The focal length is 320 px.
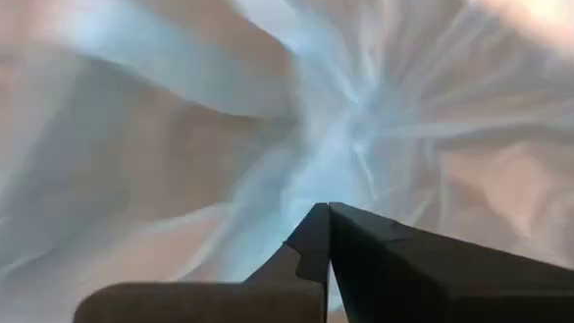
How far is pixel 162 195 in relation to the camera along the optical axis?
114 mm

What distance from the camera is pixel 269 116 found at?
0.117 m

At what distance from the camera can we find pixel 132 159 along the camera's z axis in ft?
0.366

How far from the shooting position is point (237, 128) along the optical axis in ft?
0.386

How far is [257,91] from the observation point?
0.379 ft

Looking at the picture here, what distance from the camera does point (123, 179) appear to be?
111 millimetres

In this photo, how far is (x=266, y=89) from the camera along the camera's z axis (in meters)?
0.115

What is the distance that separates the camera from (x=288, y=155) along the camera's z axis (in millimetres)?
117
